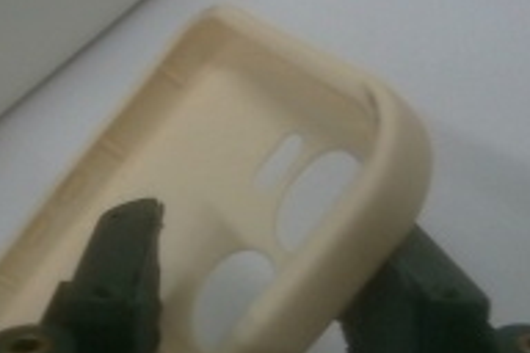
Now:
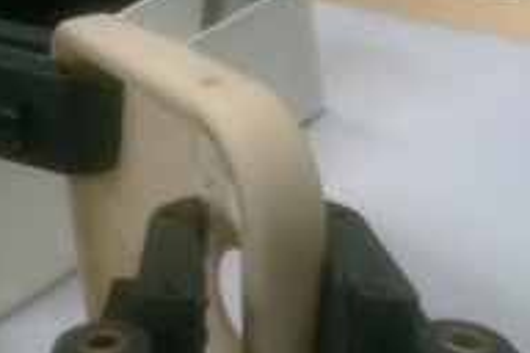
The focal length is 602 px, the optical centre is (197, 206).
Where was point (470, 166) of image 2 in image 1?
out of view
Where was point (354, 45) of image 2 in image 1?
out of view
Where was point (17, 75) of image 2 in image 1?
moved
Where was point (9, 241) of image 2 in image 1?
out of view
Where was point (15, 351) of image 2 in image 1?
out of view
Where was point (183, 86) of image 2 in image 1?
moved
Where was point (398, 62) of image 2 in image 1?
out of view
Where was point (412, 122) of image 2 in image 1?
out of view
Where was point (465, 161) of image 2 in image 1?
out of view
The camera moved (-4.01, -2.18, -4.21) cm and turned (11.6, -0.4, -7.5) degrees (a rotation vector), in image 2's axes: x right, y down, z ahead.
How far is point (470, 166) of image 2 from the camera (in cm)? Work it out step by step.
Match in image 1: out of view, so can't triangulate
Depth ≈ 32.0 cm
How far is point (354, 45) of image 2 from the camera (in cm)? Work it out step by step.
Match in image 1: out of view, so can't triangulate
Depth ≈ 45.4 cm
